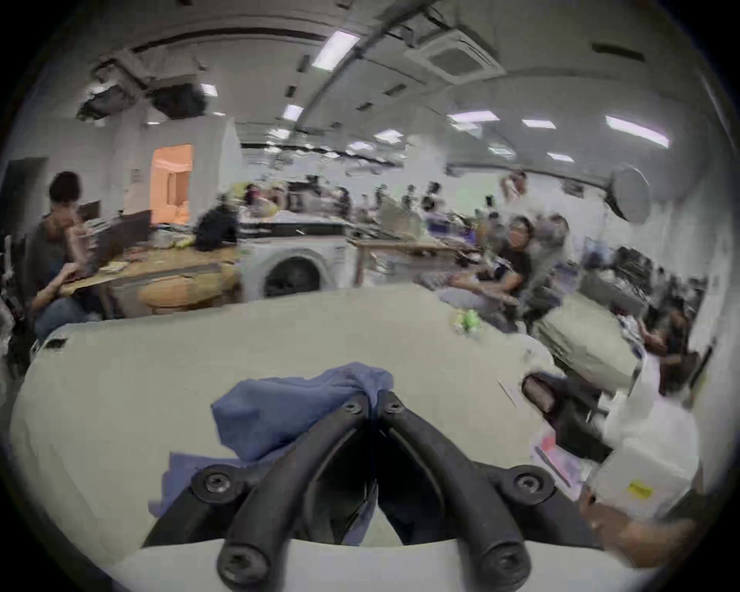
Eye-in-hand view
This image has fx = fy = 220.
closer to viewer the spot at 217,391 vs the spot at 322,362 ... the spot at 217,391
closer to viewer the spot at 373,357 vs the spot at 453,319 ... the spot at 373,357
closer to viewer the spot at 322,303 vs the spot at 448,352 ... the spot at 448,352
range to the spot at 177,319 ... 38.9 centimeters
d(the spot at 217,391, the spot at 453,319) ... 55.2 centimeters
